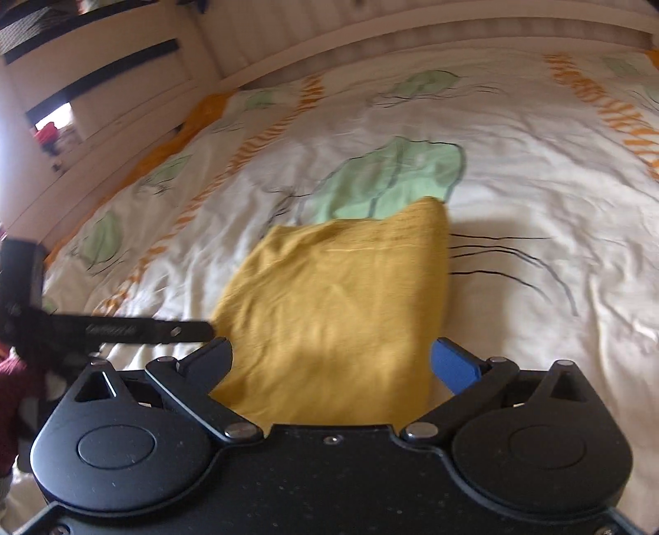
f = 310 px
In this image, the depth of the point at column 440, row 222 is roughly 9 inches.
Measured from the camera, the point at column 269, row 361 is 9 inches away.
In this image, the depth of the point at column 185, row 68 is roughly 38 inches.
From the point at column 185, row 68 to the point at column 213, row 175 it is 29 inches.
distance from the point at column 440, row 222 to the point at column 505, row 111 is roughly 15 inches
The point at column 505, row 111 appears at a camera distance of 17 inches.
